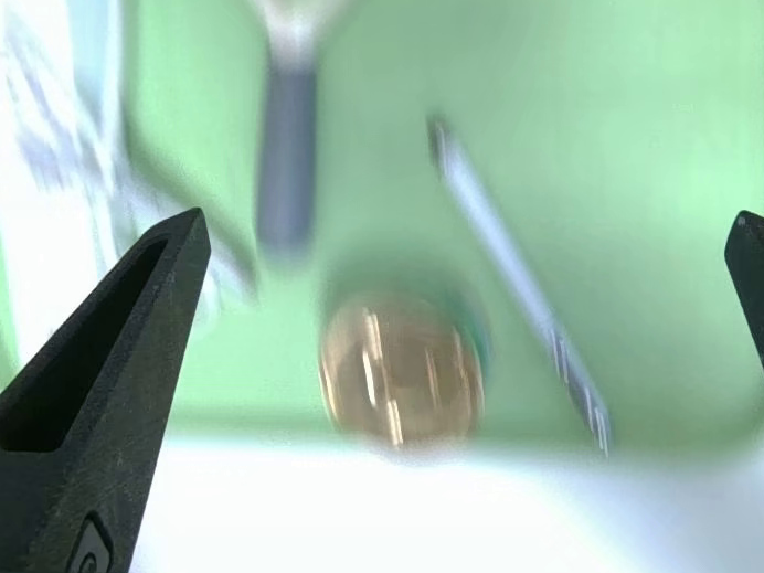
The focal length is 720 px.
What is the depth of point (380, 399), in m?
0.28
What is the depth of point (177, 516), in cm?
38.6
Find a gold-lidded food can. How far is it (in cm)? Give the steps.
Location: (400, 360)
Edges: (320, 371), (480, 371)
Span in the image = 480 − 320 = 160 px
Real span ≈ 6.5 cm
Distance from the camera = focal length × real span ÷ span in the image = 720 × 6.5 ÷ 160 = 29.2 cm
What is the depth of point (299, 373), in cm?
33.4
